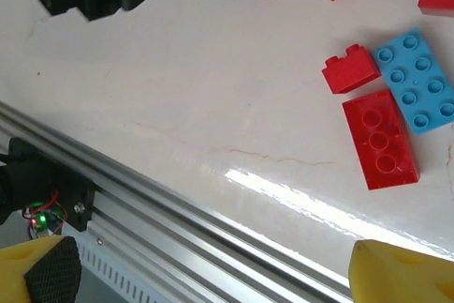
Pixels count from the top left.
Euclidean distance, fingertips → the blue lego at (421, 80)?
roughly 20.3 centimeters

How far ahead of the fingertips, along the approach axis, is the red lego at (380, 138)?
roughly 14.9 centimeters

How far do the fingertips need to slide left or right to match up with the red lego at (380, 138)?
right 11.4 centimeters

